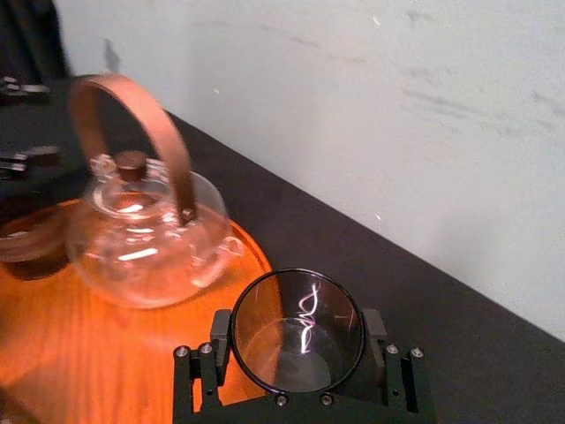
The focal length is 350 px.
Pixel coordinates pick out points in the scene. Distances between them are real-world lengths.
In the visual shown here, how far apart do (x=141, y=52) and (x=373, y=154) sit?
486mm

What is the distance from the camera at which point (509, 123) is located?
269 millimetres

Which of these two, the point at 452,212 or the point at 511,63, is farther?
the point at 452,212

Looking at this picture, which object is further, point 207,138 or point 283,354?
point 207,138

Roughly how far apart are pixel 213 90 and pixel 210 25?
9.2 cm

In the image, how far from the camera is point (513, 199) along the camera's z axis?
0.29 metres

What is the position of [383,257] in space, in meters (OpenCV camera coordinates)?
(0.108, 0.044, 0.381)

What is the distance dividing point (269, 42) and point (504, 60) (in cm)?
24.6

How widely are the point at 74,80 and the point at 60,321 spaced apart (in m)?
0.65

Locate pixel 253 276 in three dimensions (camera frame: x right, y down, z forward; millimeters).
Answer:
(-31, 60, 348)

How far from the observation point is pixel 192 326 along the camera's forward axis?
30.3 cm

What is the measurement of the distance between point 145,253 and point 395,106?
0.26 meters

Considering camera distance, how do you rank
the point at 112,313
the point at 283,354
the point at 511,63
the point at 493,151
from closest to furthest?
the point at 283,354 < the point at 511,63 < the point at 493,151 < the point at 112,313

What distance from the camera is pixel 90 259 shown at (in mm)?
286

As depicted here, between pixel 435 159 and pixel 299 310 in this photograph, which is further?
pixel 435 159

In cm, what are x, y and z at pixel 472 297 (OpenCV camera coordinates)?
(18.7, 7.9, 34.3)

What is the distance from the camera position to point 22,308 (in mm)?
310

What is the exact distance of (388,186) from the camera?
376 mm

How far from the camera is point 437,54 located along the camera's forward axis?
28.2 centimetres

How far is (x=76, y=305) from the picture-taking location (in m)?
0.32

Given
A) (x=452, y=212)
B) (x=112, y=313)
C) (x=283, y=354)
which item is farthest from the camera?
(x=452, y=212)

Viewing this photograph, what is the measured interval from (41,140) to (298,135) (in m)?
0.42

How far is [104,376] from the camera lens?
26.7 centimetres
